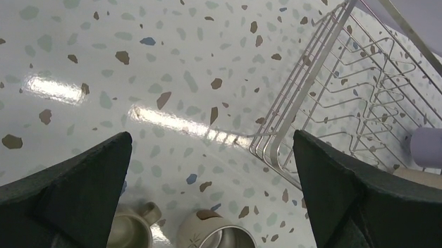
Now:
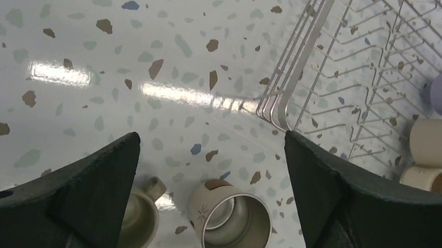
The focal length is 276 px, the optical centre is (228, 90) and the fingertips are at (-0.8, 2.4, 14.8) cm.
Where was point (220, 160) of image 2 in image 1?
[212, 192]
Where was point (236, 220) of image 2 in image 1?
out of view
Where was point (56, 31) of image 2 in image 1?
[79, 58]
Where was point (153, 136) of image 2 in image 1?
[153, 163]
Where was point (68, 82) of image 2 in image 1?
[82, 104]
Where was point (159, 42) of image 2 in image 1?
[169, 76]
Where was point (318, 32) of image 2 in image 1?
[312, 80]
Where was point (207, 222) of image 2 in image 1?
out of view
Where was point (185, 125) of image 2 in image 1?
[184, 155]
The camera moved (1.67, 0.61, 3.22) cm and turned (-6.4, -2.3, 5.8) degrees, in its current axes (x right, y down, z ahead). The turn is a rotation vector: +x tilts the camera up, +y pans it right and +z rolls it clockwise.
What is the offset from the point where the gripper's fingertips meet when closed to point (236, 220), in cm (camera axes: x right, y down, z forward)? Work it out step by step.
In image 1: out of view, so can't triangulate
Estimated depth ≈ 34.3 cm
Right of the camera ≈ 1.1 cm
Down from the camera ≈ 16.4 cm
Offset = (right, down, depth) − fingertips = (1.1, 16.4, 34.3) − (-0.8, 2.4, 14.8) = (1.9, 14.0, 19.5) cm
Between the fingers? no
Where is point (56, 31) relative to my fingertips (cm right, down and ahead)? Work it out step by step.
In image 1: (79, 58)
Lens distortion: small
Without the rotation = (79, 58) rotated by (6.4, 2.3, -5.8) degrees = (87, 42)
Parallax in x = 87 − 56 = 31 px
Pixels from centre = 87 − 228 = -141 px
Depth = (focal length × move right − pixels from centre × move ahead) / parallax = (276 × 1.67 − (-141) × 3.22) / 31 = (460.92 − (-454.02)) / 31 = 914.94 / 31 = 29.5 cm
Right of the camera ≈ -18.6 cm
Down from the camera ≈ -6.4 cm
Offset = (right, down, depth) − fingertips = (-18.6, -6.4, 29.5) − (-0.8, 2.4, 14.8) = (-17.8, -8.8, 14.7) cm
Between the fingers? no
